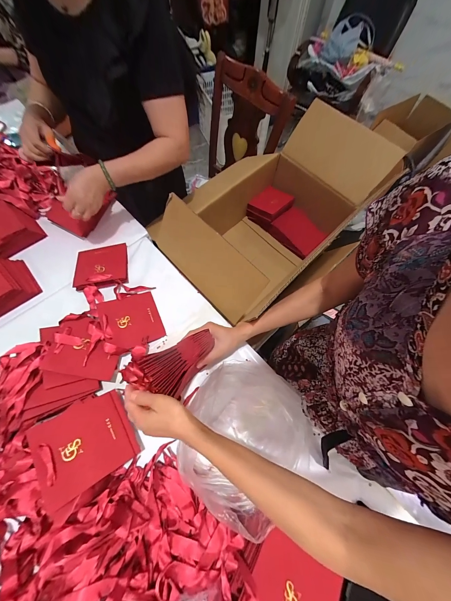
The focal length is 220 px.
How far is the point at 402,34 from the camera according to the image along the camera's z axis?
128.5 centimetres

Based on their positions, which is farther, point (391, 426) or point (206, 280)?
point (206, 280)

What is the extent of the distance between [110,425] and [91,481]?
0.088m

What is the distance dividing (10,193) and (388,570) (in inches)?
42.82

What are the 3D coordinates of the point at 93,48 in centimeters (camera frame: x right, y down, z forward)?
(-30.2, -57.6, 50.3)

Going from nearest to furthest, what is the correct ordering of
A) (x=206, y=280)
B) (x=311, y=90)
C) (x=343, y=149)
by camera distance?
(x=206, y=280) → (x=343, y=149) → (x=311, y=90)

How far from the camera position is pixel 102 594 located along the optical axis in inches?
12.92

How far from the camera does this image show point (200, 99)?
1.883 m

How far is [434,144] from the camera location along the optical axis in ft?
5.098

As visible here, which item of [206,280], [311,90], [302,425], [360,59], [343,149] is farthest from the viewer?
[311,90]

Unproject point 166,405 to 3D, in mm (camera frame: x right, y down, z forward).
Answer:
(-93, 165, 349)

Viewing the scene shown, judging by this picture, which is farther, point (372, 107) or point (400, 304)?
point (372, 107)

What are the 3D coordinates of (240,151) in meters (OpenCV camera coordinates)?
(0.077, -0.791, 1.173)

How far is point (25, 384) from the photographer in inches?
17.31

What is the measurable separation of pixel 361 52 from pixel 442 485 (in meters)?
2.202

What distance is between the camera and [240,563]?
0.363 m

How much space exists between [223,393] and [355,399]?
0.309 metres

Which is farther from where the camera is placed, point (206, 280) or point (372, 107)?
point (372, 107)

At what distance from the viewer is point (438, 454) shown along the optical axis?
0.578 ft

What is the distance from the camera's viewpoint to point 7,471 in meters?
0.376

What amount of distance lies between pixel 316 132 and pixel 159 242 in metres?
0.767

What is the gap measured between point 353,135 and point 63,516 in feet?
4.908

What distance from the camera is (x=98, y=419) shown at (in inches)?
17.42
